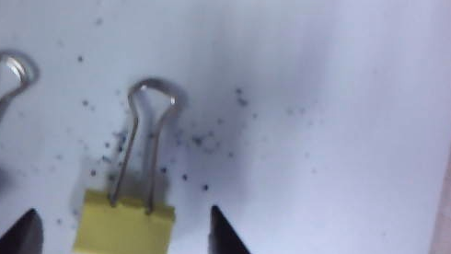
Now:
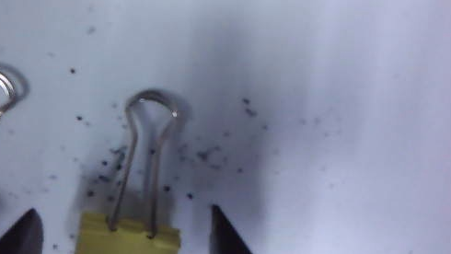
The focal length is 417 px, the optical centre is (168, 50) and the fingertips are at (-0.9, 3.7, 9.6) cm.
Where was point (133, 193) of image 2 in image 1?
[133, 173]
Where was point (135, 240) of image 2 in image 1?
[134, 216]
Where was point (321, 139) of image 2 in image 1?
[305, 127]
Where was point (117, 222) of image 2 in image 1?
[117, 199]
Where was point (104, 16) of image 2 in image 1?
[109, 8]
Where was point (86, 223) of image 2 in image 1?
[88, 200]
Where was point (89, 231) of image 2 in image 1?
[91, 208]
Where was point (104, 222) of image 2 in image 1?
[106, 199]
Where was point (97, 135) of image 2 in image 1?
[101, 119]
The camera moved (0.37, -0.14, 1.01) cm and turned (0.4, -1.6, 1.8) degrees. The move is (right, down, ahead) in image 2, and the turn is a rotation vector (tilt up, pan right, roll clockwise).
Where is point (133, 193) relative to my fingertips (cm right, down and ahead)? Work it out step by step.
Same point in image 1: (133, 173)
Lens distortion: small
Without the rotation = (133, 173) rotated by (-0.4, 1.6, -1.8) degrees = (149, 177)
Shift in x = 149 - 133 = 16 px
Pixels from centre = 149 - 168 = -19 px
Depth = (focal length * move right - pixels from centre * move ahead) / shift = (417 * 0.37 - (-19) * 1.01) / 16 = (154.29 - (-19.19)) / 16 = 173.48 / 16 = 10.8 cm
Right of the camera = (x - centre x) * depth / focal length = (133 - 168) * 10.8 / 417 = -0.9 cm
Down from the camera = (y - centre y) * depth / focal length = (193 - 50) * 10.8 / 417 = 3.7 cm
Offset = (right, down, depth) - fingertips = (-0.9, 3.7, 10.8) - (-0.9, 3.7, 9.6) = (0.0, 0.0, 1.2) cm
Would closing now pinch that exact spot? maybe
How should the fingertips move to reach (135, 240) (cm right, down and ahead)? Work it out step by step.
Same point in image 1: (134, 216)
Lens distortion: small
Without the rotation = (134, 216) rotated by (-0.4, 1.6, -1.8) degrees = (151, 220)
Shift in y = 220 - 240 = -20 px
Pixels from centre = 220 - 50 = 170 px
Depth = (focal length * move down - pixels from centre * move ahead) / shift = (417 * (-0.14) - 170 * 1.01) / (-20) = (-58.38 - 171.7) / (-20) = -230.08 / (-20) = 11.5 cm
Right of the camera = (x - centre x) * depth / focal length = (135 - 168) * 11.5 / 417 = -0.9 cm
Down from the camera = (y - centre y) * depth / focal length = (240 - 50) * 11.5 / 417 = 5.2 cm
Offset = (right, down, depth) - fingertips = (-0.9, 5.2, 11.5) - (-0.9, 3.7, 9.6) = (0.0, 1.5, 1.9) cm
Would closing now pinch that exact spot? no
